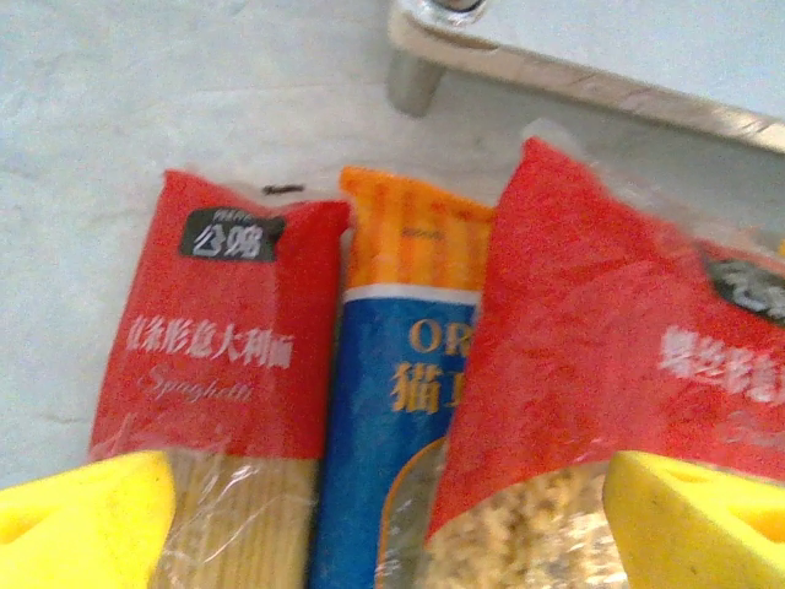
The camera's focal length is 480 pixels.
Question: Quick one, camera's view: which side of the red spaghetti pack at (222, 356) is farther from the gripper, left or right?
Answer: left

Question: With 12 o'clock as straight ahead, which is closer to the direction of the red bag at (601, 345) for a viewer at the camera looking where it looks: 9 o'clock or 3 o'clock?
Answer: 3 o'clock

